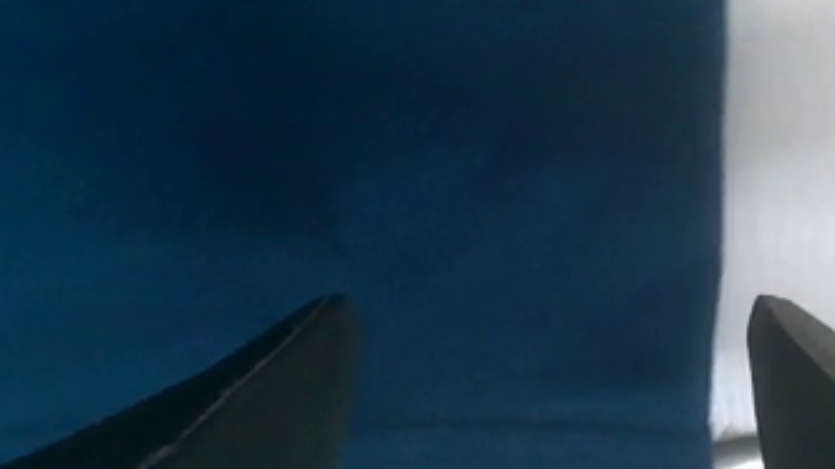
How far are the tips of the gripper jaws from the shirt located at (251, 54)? The Euclidean distance from the gripper fingertips to the shirt located at (251, 54) is 6.2 cm.
